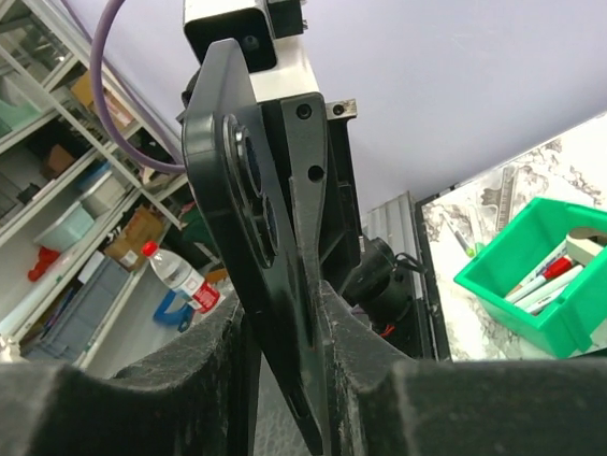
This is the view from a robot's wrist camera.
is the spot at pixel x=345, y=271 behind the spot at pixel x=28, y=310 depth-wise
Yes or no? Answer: No.
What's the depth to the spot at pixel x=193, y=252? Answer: It's about 111.9 inches away.
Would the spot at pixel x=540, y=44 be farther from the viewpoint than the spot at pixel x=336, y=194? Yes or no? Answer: Yes.
